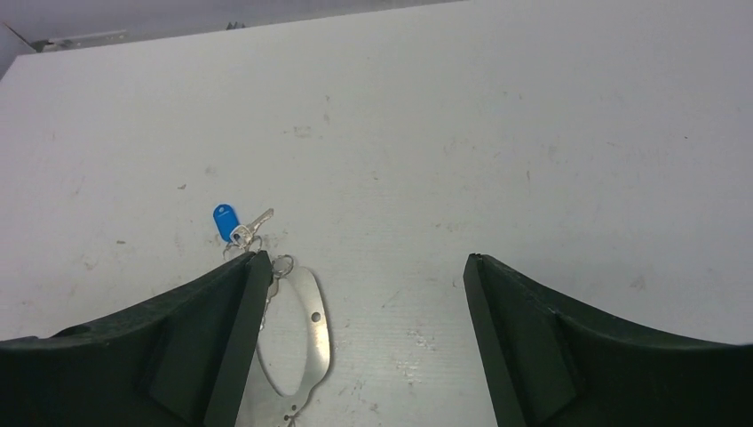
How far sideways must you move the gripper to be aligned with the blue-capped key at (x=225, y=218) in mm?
left 159 millimeters
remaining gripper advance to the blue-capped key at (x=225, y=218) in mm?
~186 millimeters
